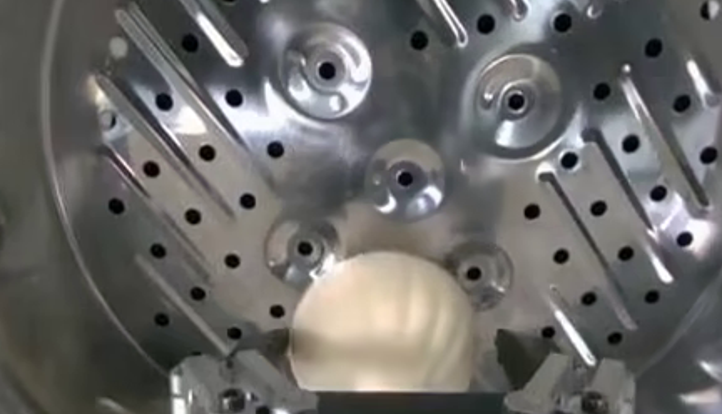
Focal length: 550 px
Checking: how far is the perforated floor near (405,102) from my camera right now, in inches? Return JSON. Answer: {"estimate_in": 8.3}
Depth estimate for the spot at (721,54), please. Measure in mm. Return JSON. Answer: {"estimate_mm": 199}
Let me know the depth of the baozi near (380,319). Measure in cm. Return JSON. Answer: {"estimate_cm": 22.5}
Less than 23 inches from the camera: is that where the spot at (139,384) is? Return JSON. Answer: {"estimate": true}
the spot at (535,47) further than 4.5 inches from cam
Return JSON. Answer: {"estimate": true}
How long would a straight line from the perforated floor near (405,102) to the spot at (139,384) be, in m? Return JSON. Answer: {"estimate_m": 0.162}
